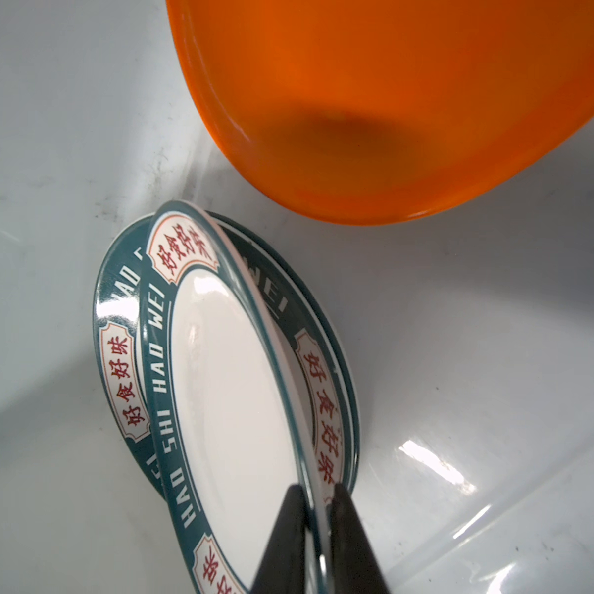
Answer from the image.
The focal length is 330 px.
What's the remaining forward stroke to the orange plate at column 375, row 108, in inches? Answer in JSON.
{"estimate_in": 1.9}

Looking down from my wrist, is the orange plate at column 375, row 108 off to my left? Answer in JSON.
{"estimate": false}

